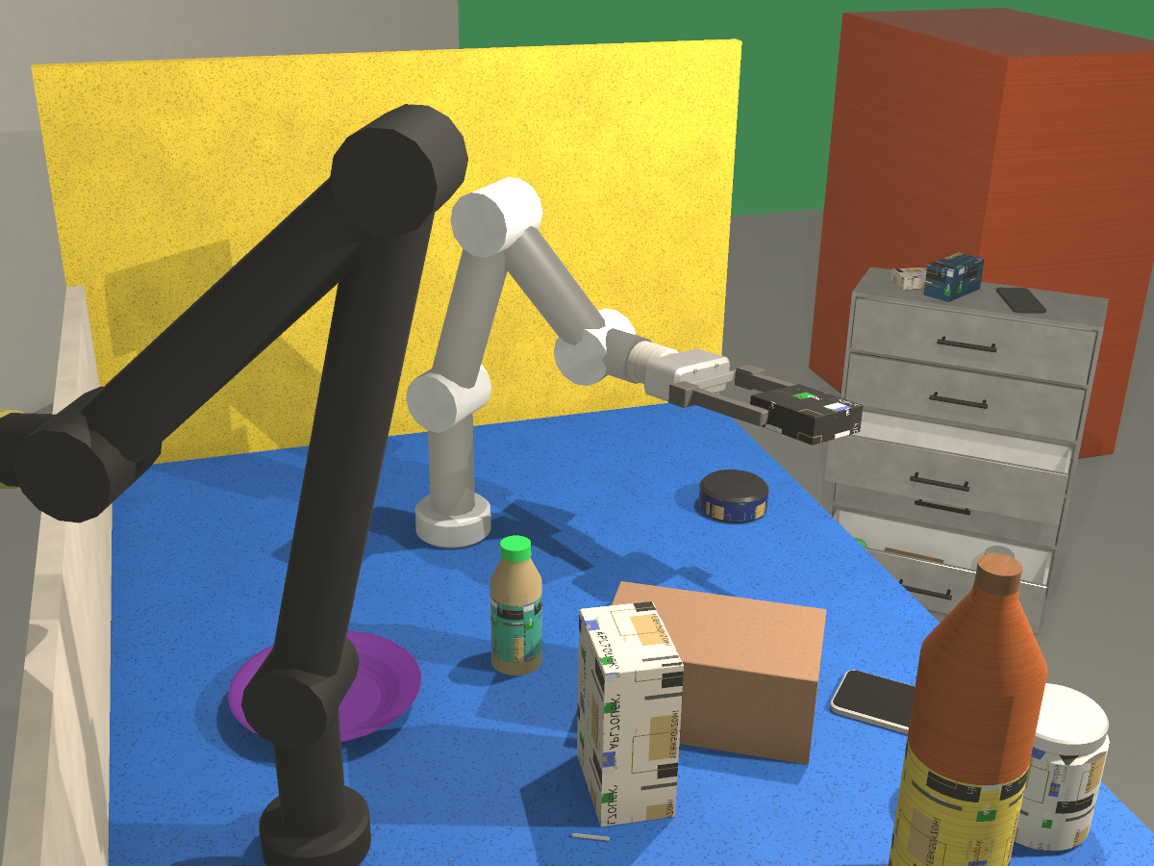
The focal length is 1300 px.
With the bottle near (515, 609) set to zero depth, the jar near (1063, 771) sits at -0.22 metres.
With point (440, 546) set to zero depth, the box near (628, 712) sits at -0.46 metres.
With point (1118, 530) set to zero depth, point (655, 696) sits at -2.37 metres.
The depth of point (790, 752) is 1.18 metres.
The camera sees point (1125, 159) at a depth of 3.42 metres.
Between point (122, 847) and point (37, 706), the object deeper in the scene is point (122, 847).
